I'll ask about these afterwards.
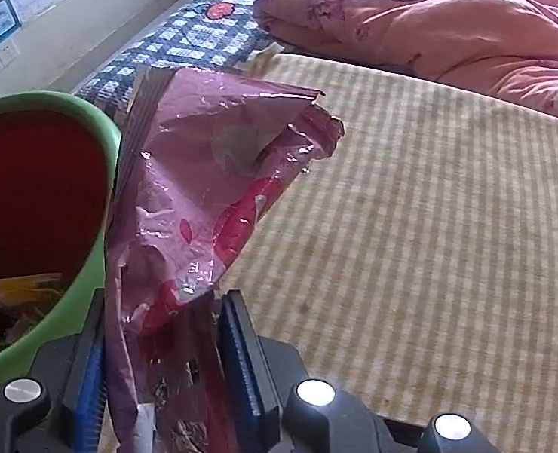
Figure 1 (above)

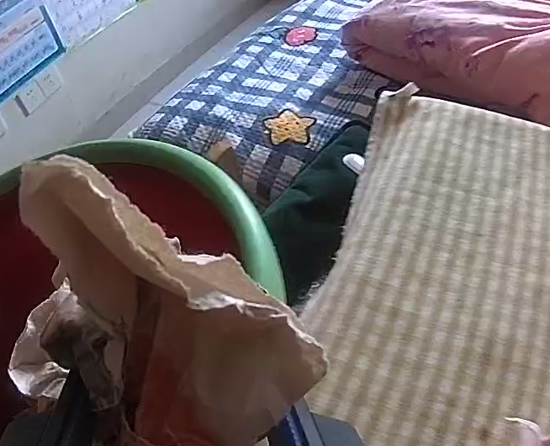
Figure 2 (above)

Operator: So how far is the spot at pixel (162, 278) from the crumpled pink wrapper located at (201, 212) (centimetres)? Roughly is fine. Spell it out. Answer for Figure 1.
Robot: Two centimetres
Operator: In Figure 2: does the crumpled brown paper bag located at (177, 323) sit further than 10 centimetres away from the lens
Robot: No
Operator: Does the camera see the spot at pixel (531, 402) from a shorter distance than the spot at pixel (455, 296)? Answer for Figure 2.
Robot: Yes
